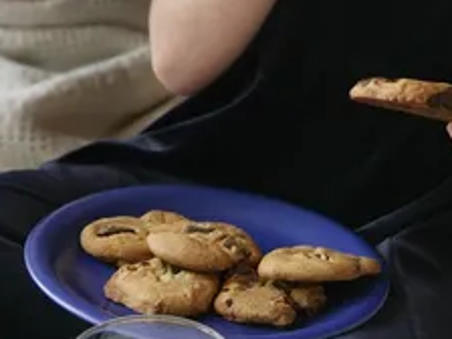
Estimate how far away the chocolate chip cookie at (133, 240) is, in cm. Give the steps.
Endpoints: (79, 238), (186, 220)
True size: about 6.0 cm
Apparent size = sqrt((186 - 79)^2 + (238 - 220)^2) = 109 px
Focal length: about 1540 px
Distance = focal length * true size / apparent size = 1540 * 6.0 / 109 = 84.8 cm
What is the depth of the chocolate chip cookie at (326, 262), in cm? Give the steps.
Endpoints: (258, 265), (380, 265)
True size: about 6.5 cm
Apparent size = 380 - 258 = 122 px
Distance = focal length * true size / apparent size = 1540 * 6.5 / 122 = 82.0 cm
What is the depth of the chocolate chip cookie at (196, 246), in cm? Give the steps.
Endpoints: (147, 243), (260, 253)
True size: about 6.2 cm
Apparent size = sqrt((260 - 147)^2 + (253 - 243)^2) = 113 px
Distance = focal length * true size / apparent size = 1540 * 6.2 / 113 = 84.5 cm
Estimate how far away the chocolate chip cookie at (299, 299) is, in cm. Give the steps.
Endpoints: (272, 286), (325, 288)
True size: about 2.8 cm
Apparent size = sqrt((325 - 272)^2 + (288 - 286)^2) = 53 px
Distance = focal length * true size / apparent size = 1540 * 2.8 / 53 = 81.4 cm
